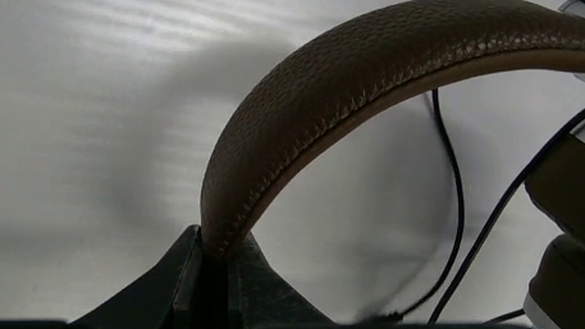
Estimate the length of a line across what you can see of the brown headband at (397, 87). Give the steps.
True span ≈ 8.6 cm
Edge pixels: (205, 178), (557, 12)
Span in the image = √((557 - 205)² + (178 - 12)²) = 389 px
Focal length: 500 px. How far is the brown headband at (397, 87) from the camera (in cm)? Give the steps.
Distance = focal length · true span / span in the image = 500 · 8.6 / 389 = 11.1 cm
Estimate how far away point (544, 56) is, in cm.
10.3
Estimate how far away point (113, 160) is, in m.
0.166
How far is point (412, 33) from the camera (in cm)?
10.4
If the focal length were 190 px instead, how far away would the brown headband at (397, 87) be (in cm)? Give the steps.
Distance = focal length · true span / span in the image = 190 · 8.6 / 389 = 4.2 cm
